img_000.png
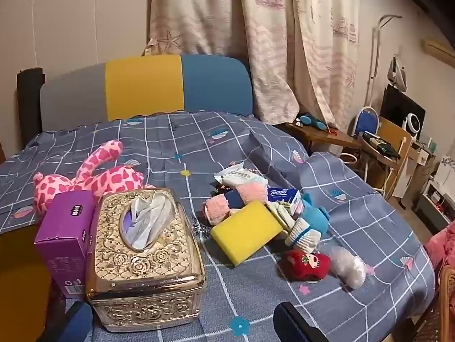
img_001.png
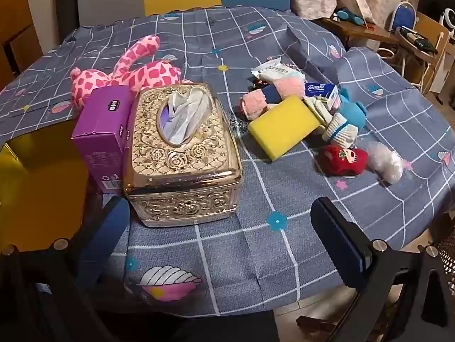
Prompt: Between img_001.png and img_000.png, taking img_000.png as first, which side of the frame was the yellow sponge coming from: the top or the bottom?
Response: the bottom

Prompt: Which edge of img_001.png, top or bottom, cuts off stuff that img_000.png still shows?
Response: top

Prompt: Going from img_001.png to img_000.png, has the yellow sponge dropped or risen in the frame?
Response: dropped

